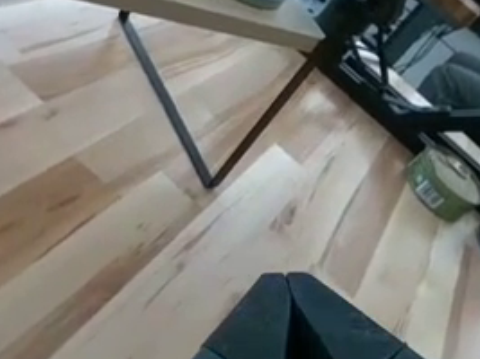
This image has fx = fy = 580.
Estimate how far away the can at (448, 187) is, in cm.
62.6
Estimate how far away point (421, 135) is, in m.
0.703
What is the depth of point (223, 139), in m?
0.502
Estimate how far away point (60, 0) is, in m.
0.496
